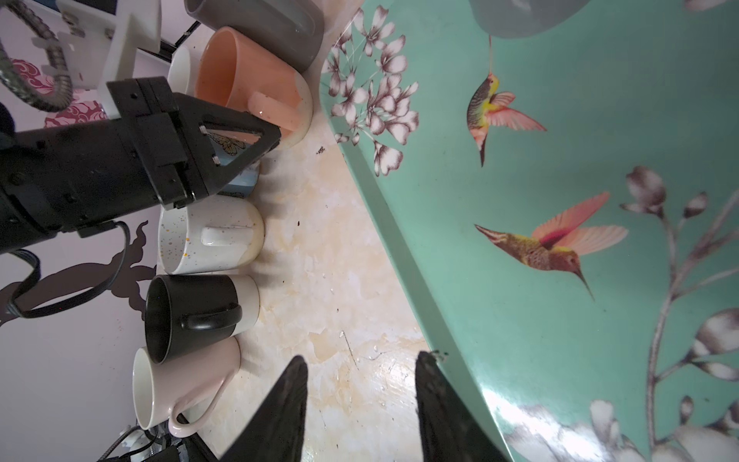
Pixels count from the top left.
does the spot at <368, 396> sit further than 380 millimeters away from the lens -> No
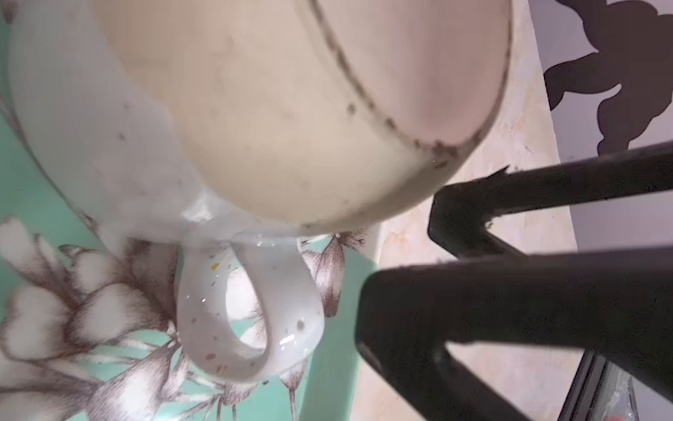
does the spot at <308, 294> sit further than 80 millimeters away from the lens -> Yes
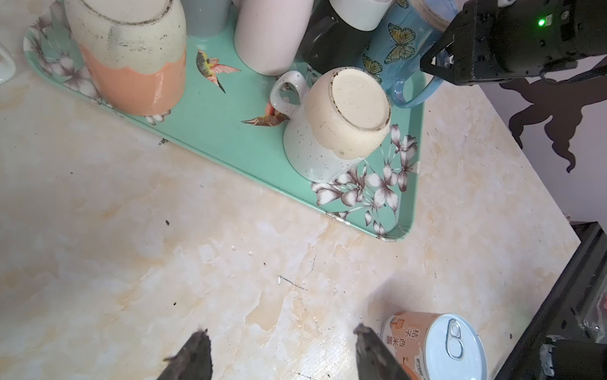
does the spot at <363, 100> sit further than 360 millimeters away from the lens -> No
